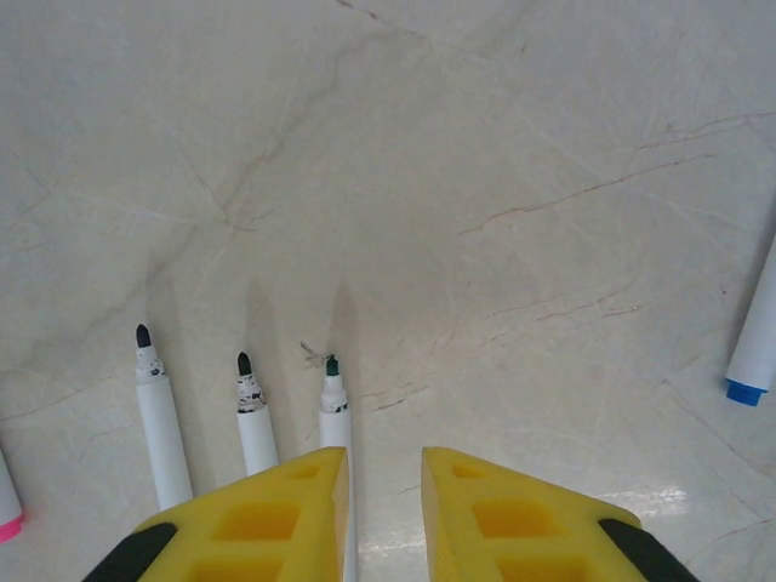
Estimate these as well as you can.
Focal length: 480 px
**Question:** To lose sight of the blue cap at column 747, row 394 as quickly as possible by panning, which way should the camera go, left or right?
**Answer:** Left.

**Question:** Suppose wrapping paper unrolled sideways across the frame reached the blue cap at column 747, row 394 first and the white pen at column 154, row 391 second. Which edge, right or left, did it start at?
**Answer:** Right.

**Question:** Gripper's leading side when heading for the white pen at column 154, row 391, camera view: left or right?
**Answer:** Left.

